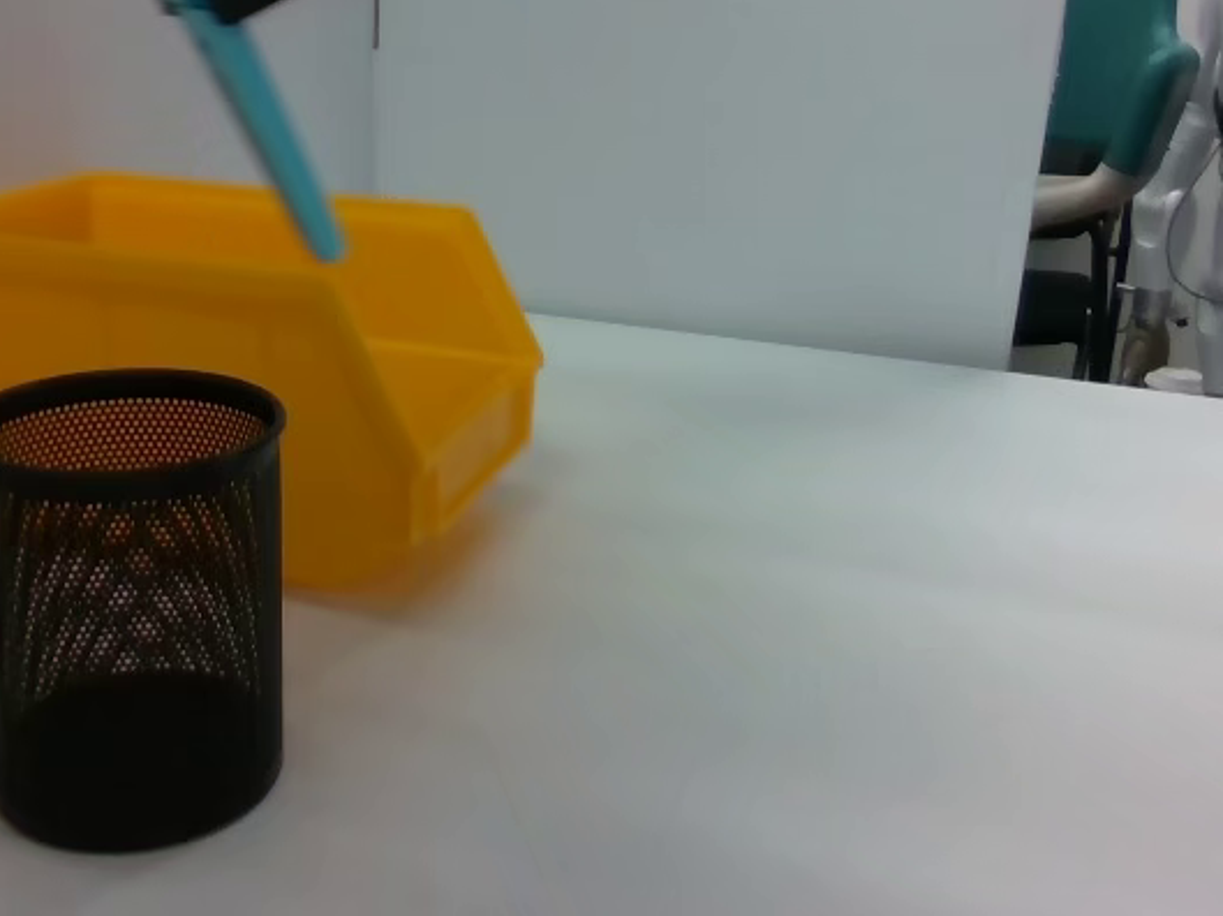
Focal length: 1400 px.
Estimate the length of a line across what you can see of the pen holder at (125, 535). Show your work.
Physical size ~ 12.9 cm
Edges: (116, 374), (152, 846)
Size in the image = sqrt((152 - 116)**2 + (846 - 374)**2) = 473 px
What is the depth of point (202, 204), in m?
0.608
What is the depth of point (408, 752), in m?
0.407
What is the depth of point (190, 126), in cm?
70.8
